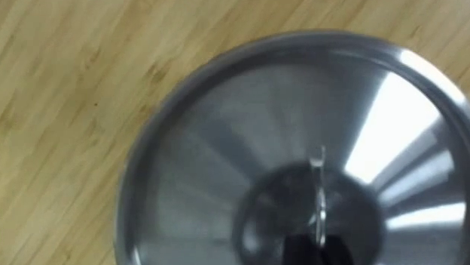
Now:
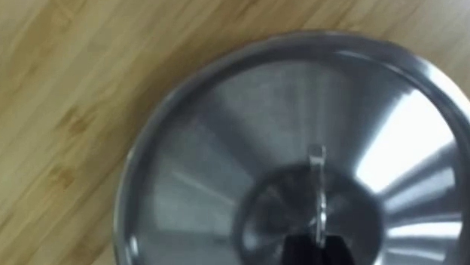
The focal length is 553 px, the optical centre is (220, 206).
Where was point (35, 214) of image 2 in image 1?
[131, 140]
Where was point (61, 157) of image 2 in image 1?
[147, 99]
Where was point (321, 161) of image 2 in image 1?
moved
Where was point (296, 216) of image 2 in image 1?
moved
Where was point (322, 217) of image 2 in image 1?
moved
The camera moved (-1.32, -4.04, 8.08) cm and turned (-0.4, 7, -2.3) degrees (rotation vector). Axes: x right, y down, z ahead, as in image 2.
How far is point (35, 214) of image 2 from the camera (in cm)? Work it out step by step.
Match in image 1: (131, 140)
Lens distortion: small
Corrected for the turn = (131, 140) rotated by (0.4, -7, 2.3) degrees = (63, 129)
Parallax in y = 129 − 214 = -85 px
Pixels from centre = 129 − 206 = -77 px
Depth = (focal length × move down − pixels from centre × move ahead) / parallax = (553 × (-4.04) − (-77) × 8.08) / (-85) = (-2234.12 − (-622.16)) / (-85) = -1611.96 / (-85) = 19.0 cm
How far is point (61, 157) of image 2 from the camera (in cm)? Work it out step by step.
Match in image 1: (147, 99)
Lens distortion: small
Corrected for the turn = (147, 99) rotated by (0.4, -7, 2.3) degrees = (81, 88)
Parallax in y = 88 − 157 = -69 px
Pixels from centre = 88 − 206 = -118 px
Depth = (focal length × move down − pixels from centre × move ahead) / parallax = (553 × (-4.04) − (-118) × 8.08) / (-69) = (-2234.12 − (-953.44)) / (-69) = -1280.68 / (-69) = 18.6 cm
